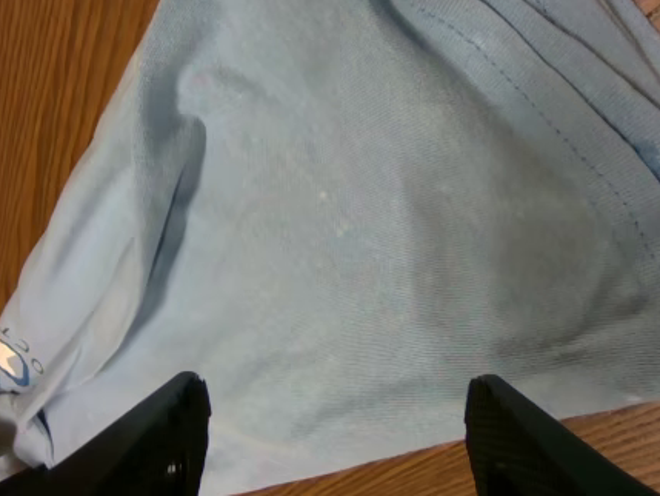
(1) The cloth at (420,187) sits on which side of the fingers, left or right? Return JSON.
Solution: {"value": "right"}
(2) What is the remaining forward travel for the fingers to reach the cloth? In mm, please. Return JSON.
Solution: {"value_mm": 69}
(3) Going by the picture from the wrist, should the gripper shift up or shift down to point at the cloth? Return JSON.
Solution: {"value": "up"}
